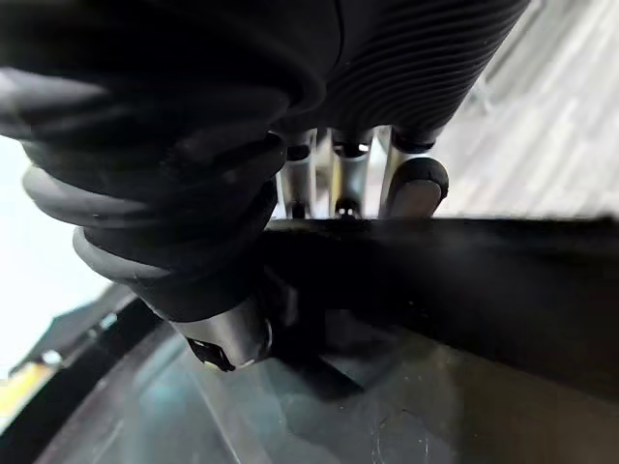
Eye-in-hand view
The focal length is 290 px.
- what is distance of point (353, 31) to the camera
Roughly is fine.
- approx. 64 mm
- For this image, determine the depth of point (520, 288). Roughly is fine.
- approx. 84 mm
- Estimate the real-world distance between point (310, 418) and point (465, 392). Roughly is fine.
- approx. 51 mm
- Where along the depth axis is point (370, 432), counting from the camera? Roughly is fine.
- approx. 93 mm
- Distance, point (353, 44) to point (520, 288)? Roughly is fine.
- approx. 80 mm
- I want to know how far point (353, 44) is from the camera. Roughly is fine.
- approx. 69 mm
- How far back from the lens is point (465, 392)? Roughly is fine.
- approx. 84 mm
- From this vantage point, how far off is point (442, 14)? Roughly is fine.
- approx. 65 mm
